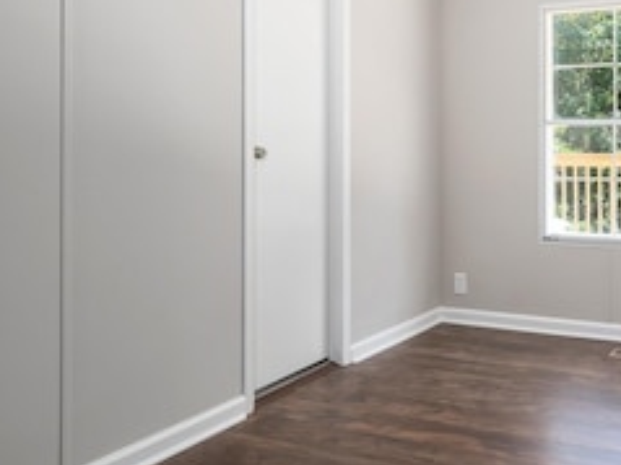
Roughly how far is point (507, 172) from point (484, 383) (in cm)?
150

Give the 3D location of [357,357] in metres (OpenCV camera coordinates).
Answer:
(0.30, 0.67, 3.75)

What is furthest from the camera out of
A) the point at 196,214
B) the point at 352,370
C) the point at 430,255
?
the point at 430,255

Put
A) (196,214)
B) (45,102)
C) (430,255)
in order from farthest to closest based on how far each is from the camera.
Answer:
(430,255)
(196,214)
(45,102)

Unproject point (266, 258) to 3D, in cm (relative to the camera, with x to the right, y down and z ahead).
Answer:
(-16, 11, 332)

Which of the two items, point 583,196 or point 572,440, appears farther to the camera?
point 583,196

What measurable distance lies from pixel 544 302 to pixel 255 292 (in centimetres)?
195

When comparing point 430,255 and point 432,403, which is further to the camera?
point 430,255

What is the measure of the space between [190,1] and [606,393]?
8.09ft

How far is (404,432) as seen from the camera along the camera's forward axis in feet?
9.05

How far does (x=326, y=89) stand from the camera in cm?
359

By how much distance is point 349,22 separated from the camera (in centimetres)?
354

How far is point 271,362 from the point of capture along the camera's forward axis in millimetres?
3399

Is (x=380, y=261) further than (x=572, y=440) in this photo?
Yes

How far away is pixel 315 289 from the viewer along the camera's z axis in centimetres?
366

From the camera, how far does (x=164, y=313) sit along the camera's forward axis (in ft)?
8.92

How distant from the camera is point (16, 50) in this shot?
218cm

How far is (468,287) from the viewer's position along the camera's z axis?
440 centimetres

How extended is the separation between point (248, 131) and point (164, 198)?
0.48 metres

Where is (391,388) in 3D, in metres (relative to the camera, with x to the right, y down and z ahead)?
(0.42, 0.74, 3.28)

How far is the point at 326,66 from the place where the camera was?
3579mm

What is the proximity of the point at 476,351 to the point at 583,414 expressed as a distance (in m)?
1.06

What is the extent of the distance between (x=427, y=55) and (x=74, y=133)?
2.53 metres
